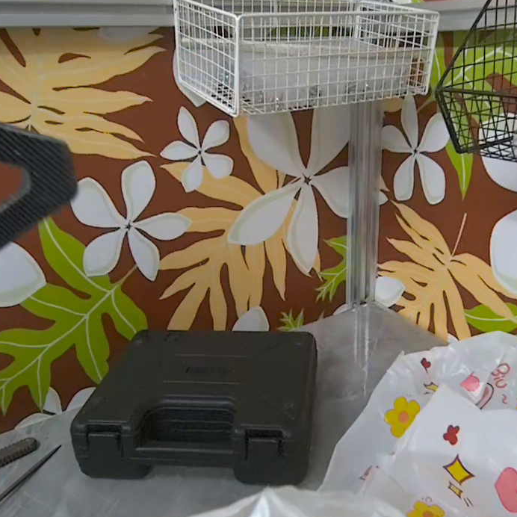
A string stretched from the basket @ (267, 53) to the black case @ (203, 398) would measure 32.0 centimeters.
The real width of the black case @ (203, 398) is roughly 22.8 centimeters.
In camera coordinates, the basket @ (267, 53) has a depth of 47.8 centimeters.
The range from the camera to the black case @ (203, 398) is 51.0 centimeters.
